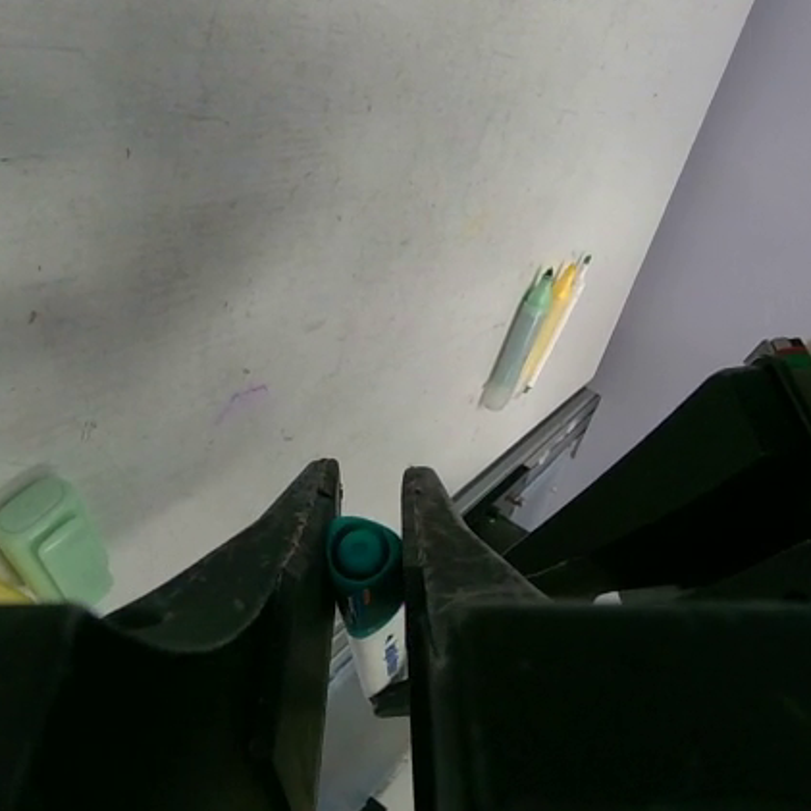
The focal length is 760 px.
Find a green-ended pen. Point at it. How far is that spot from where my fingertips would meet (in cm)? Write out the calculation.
Where the fingertips would meet: pixel (372, 481), depth: about 14.9 cm
Green-ended pen: pixel (501, 384), depth: about 51.8 cm
Forward = object depth - fingertip depth = 51.8 - 14.9 = 36.9 cm
Right of the fingertips: about 7.5 cm
Down from the fingertips: about -2.5 cm
Total distance = sqrt(forward^2 + right^2 + down^2) = sqrt(36.9^2 + 7.5^2 + (-2.5)^2) = 37.7 cm
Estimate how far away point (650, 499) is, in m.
0.164
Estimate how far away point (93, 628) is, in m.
0.040
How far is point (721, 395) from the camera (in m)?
0.153
